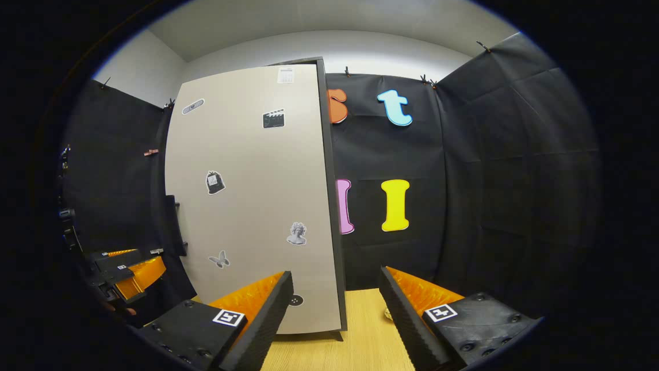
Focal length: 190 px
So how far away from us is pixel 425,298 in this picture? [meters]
0.079 meters.
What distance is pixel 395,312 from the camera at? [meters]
0.085 meters.
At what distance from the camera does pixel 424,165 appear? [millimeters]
823 millimeters.
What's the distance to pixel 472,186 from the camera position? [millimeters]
629 millimeters.
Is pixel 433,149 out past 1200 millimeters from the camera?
No.
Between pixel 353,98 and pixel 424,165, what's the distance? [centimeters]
51.6 centimeters.
